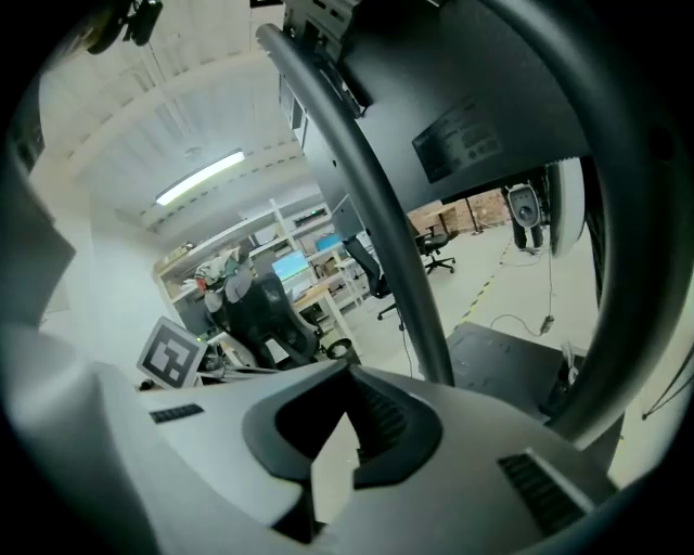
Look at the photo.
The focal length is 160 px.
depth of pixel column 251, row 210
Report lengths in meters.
Estimated at 2.652 m.
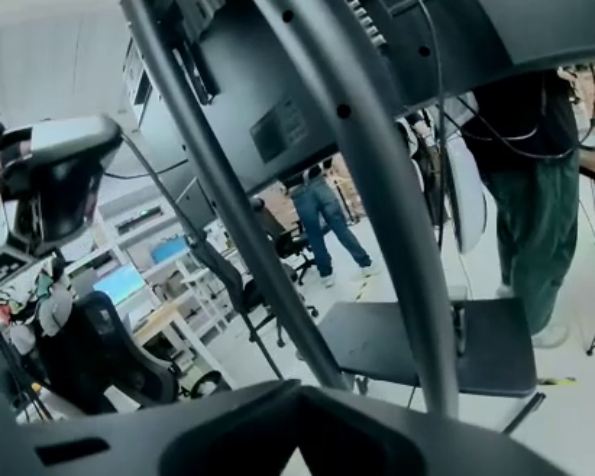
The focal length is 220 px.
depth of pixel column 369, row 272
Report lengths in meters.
Estimated at 2.075 m.
